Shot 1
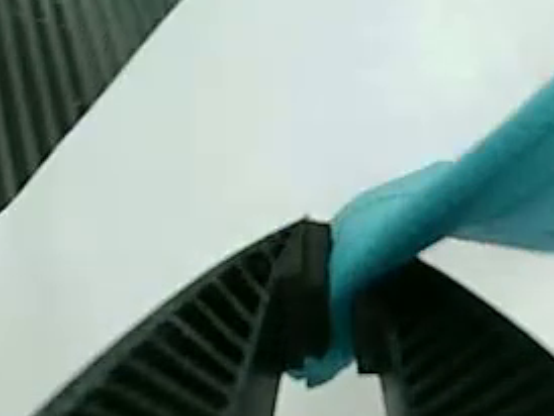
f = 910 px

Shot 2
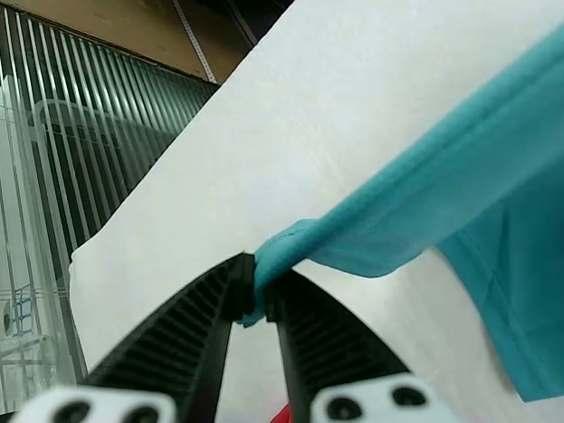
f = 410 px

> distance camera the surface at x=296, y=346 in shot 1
Measured from the camera, the surface at x=296, y=346 in shot 1 is 12.3 centimeters away.
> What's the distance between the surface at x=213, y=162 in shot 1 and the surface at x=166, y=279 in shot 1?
Straight-line distance, the surface at x=213, y=162 in shot 1 to the surface at x=166, y=279 in shot 1: 6.0 centimeters.
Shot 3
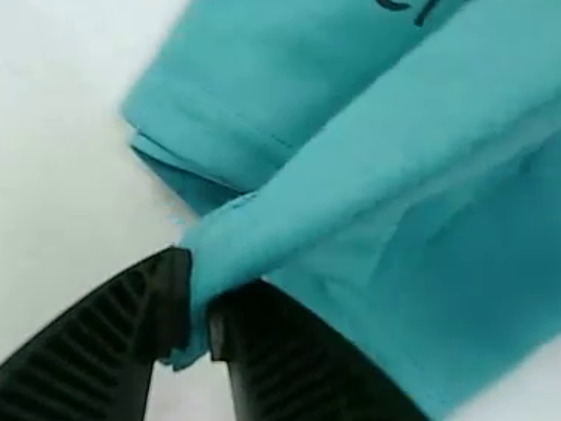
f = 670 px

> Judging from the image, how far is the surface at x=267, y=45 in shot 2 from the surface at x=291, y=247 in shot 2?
The Euclidean distance from the surface at x=267, y=45 in shot 2 to the surface at x=291, y=247 in shot 2 measures 31.4 centimeters.
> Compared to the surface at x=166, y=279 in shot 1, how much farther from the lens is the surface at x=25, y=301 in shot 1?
The extra depth of the surface at x=25, y=301 in shot 1 over the surface at x=166, y=279 in shot 1 is 9.1 centimeters.
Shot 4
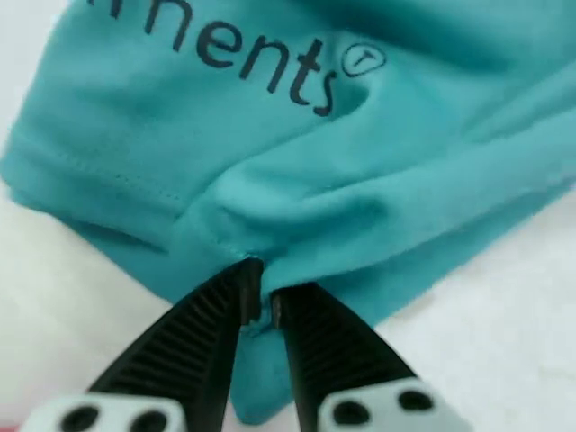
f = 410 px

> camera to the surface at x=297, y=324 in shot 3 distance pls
Measured from the camera, the surface at x=297, y=324 in shot 3 is 11.2 centimeters away.
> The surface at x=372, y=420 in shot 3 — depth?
The surface at x=372, y=420 in shot 3 is at a depth of 9.1 centimeters.
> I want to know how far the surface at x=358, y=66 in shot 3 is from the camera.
Along the camera's viewing axis, the surface at x=358, y=66 in shot 3 is 17.1 centimeters out.
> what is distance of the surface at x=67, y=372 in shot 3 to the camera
The surface at x=67, y=372 in shot 3 sits 9.6 centimeters from the camera.
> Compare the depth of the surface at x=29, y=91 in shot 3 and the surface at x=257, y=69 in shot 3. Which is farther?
Comparing how far the surface at x=29, y=91 in shot 3 and the surface at x=257, y=69 in shot 3 are from the camera, the farther is the surface at x=29, y=91 in shot 3.
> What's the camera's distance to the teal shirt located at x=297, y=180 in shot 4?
Relative to the camera, the teal shirt located at x=297, y=180 in shot 4 sits at a depth of 11.8 centimeters.
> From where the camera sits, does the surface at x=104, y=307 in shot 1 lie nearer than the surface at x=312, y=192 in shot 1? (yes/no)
no
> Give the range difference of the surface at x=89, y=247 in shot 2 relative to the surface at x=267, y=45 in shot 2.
The difference in camera distance, the surface at x=89, y=247 in shot 2 minus the surface at x=267, y=45 in shot 2, is 15.7 centimeters.
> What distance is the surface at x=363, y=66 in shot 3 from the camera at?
The estimated depth of the surface at x=363, y=66 in shot 3 from the camera is 17.1 centimeters.
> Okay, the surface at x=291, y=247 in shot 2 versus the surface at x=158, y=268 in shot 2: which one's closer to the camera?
Checking the surface at x=291, y=247 in shot 2 against the surface at x=158, y=268 in shot 2, the one with less depth is the surface at x=291, y=247 in shot 2.
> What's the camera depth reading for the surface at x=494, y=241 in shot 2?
Looking through the camera, the surface at x=494, y=241 in shot 2 is about 24.6 centimeters away.
